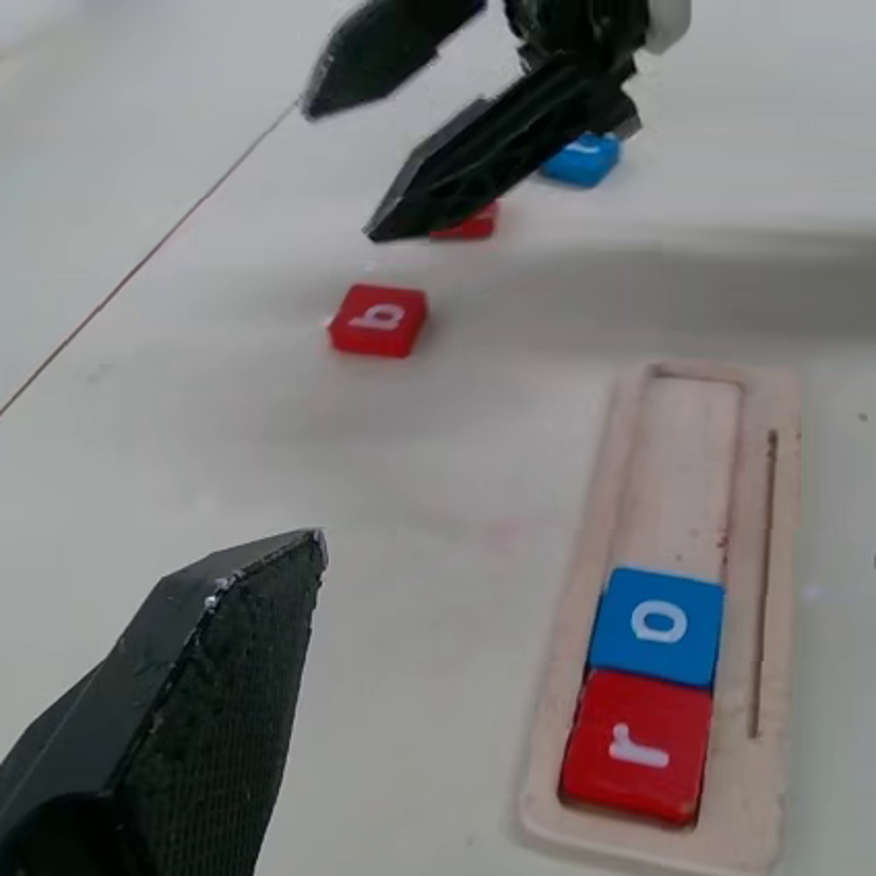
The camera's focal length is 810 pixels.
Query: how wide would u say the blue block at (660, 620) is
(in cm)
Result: 3.1
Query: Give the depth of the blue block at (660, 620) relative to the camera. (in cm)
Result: 20.8
